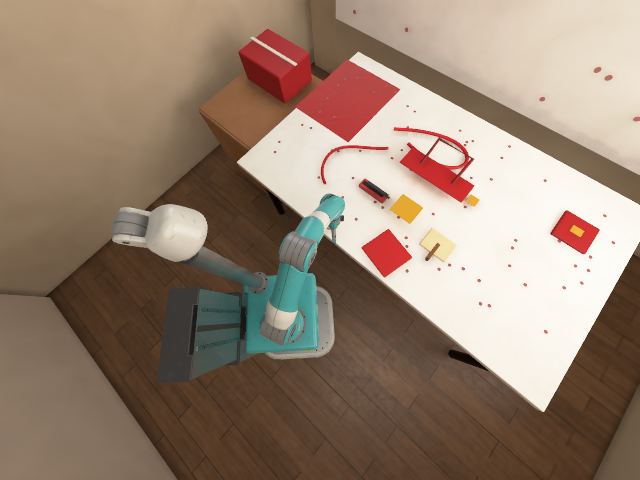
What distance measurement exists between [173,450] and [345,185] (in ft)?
6.618

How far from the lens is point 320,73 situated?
8.219ft

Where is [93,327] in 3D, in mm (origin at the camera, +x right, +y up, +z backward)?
(-1741, -672, -1840)

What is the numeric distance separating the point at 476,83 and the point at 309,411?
2293mm

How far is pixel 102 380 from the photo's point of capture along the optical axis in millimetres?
1681

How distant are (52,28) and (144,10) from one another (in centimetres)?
44.6

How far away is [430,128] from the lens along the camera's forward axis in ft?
4.449

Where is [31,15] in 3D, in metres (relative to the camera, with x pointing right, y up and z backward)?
(-1.288, 1.002, -1.069)

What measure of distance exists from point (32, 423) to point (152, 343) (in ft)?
2.054

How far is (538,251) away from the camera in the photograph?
1114 millimetres

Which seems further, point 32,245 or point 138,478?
point 32,245

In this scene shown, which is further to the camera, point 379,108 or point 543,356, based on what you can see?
point 379,108

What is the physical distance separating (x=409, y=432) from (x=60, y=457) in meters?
1.891

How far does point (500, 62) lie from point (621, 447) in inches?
90.13

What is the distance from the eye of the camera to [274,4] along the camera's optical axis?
185.5 centimetres

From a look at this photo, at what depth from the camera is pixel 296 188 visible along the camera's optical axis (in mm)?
1288

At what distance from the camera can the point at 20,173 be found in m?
1.365

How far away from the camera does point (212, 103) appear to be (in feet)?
5.147

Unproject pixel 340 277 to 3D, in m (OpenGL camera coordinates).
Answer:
(0.158, -0.289, -1.847)

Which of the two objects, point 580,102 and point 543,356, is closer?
point 543,356

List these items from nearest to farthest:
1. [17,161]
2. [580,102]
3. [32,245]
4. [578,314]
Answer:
[578,314], [580,102], [17,161], [32,245]

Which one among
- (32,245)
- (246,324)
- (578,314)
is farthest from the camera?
(32,245)

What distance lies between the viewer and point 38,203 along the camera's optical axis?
1.515 meters
